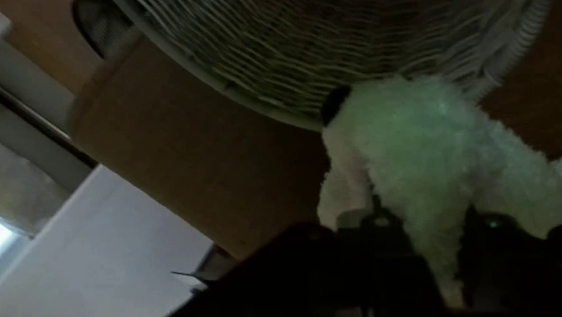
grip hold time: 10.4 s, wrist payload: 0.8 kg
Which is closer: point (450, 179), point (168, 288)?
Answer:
Point (450, 179)
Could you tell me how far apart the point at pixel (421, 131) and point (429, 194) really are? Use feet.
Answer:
0.1 feet
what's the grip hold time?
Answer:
10.4 s
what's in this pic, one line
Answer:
A fluffy whitish plush toy by a dark gripper, with a wicker basket behind it in low light.
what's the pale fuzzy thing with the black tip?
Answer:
a plush stuffed toy
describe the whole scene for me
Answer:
Dim, tilted view with a pale fluffy stuffed toy at the right, close to the dark gripper at the bottom edge. A woven wicker basket is behind it at the top, next to a brown surface. A flat white surface fills the lower left, with a bright spot at the left edge.
